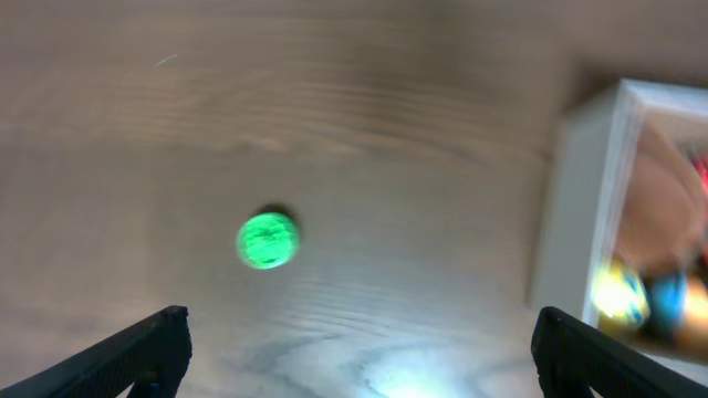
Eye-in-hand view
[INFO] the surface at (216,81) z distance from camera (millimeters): 379
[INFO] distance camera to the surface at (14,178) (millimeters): 384
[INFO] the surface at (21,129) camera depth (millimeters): 387
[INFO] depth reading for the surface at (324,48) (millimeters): 375
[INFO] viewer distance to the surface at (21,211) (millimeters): 381
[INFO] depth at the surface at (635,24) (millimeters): 361
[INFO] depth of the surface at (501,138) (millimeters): 361
